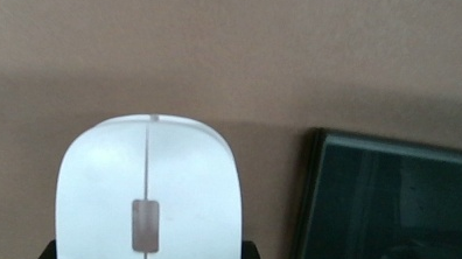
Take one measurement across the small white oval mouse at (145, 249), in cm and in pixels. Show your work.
Actual size ≈ 5.4 cm
Opposite edges: (57, 249), (239, 249)
Apparent size = 239 − 57 = 182 px
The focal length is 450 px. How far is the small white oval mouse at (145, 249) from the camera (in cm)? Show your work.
Depth = focal length × actual size ÷ apparent size = 450 × 5.4 ÷ 182 = 13.4 cm
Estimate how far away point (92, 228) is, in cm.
13.2
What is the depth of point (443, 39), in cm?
17.2
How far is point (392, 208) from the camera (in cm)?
16.8
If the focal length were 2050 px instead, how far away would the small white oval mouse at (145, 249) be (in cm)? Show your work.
Depth = focal length × actual size ÷ apparent size = 2050 × 5.4 ÷ 182 = 60.8 cm
